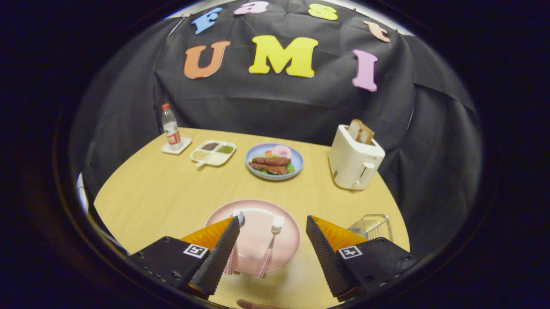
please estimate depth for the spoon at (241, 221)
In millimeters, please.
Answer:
roughly 267 mm
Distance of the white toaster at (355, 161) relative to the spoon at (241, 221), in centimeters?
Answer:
roughly 33.7 cm
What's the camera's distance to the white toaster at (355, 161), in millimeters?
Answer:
roughly 340 mm
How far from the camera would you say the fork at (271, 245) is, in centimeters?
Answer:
roughly 22.8 cm
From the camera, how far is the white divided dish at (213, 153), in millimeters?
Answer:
roughly 472 mm
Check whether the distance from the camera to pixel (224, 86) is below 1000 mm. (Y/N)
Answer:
Y
